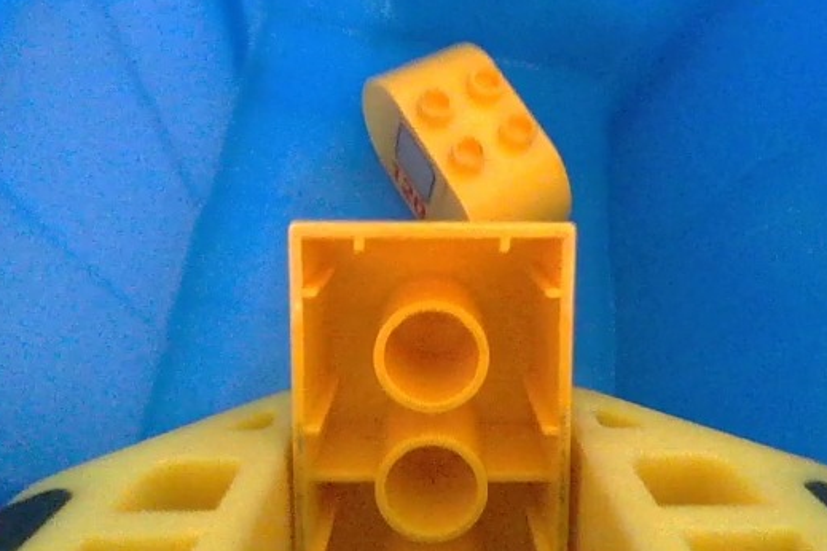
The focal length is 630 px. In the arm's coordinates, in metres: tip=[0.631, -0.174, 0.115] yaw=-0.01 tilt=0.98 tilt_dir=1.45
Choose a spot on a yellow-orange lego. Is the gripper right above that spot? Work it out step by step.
Yellow-orange lego: at (462, 148)
Spot straight below the gripper: (432, 423)
Gap right in the image ≈ 0.015 m
Gap up in the image ≈ 0.073 m
Image right, in the arm's axes = (cos(yaw), sin(yaw)) = (cos(-0.01), sin(-0.01)) = (1.000, -0.010)
Image up, in the arm's axes = (-sin(yaw), cos(yaw)) = (0.010, 1.000)
Move = gap right × image right + gap up × image up = 0.015 × (1.000, -0.010) + 0.073 × (0.010, 1.000) = (0.016, 0.073) m
New position = tip + move = (0.631, -0.174) + (0.016, 0.073) = (0.647, -0.101) m
Length of the move = √(0.016² + 0.073²) = 0.075 m
Lined up (within 0.02 m)? 0.075 ≥ 0.02, so no
